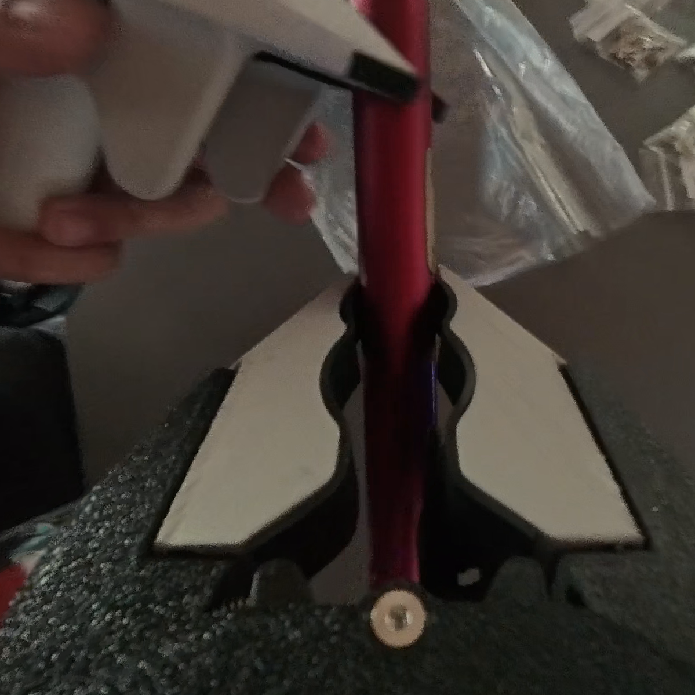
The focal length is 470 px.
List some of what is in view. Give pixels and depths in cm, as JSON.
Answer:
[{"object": "red screwdriver", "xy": [393, 184], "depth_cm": 10.7}]

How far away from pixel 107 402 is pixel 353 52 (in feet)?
0.70

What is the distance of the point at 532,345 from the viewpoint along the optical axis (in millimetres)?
96

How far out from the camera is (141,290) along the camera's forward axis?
264 millimetres

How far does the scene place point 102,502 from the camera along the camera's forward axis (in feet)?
0.25

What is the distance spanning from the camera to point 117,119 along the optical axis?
118 millimetres

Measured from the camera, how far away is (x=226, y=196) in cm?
16.2

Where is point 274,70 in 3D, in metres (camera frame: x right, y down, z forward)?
(-0.021, -0.084, 0.139)

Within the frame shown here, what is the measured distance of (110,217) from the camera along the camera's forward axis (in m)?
0.16

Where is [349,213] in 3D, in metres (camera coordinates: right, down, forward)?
(0.003, -0.074, 0.252)

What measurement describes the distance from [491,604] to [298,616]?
2.1 centimetres

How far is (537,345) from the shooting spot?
3.77 inches

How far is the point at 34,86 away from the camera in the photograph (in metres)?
0.14
